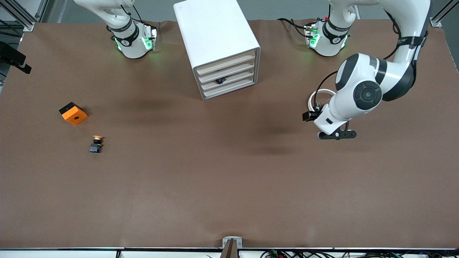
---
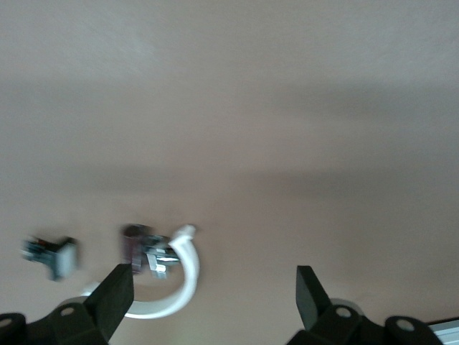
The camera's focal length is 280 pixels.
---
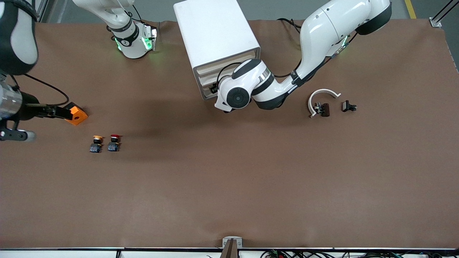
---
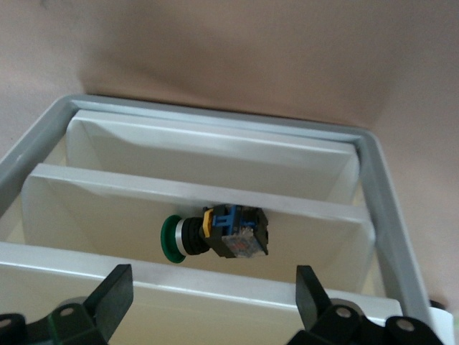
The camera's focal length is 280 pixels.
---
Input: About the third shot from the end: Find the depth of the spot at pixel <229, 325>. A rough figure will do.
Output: 43 centimetres
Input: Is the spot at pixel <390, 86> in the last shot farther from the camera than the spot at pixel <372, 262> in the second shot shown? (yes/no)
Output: No
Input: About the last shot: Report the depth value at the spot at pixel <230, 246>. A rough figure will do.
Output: 20 centimetres
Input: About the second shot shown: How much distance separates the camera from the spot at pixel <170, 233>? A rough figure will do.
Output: 37 centimetres
